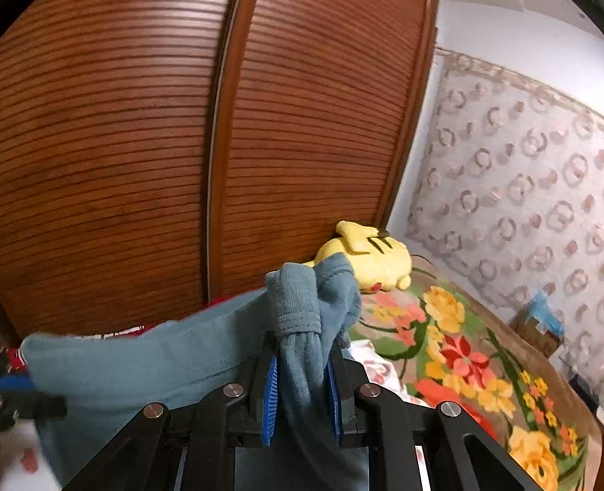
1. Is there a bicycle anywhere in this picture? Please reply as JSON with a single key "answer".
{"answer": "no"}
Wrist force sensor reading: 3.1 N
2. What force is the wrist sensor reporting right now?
3.1 N
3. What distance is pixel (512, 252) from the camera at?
1.371 meters
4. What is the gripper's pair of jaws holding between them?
a bunched blue-grey cloth
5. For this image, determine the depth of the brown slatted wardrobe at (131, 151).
0.462 meters
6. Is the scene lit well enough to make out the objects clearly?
yes, it's well lit
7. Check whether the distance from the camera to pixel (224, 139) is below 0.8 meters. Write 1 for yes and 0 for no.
1
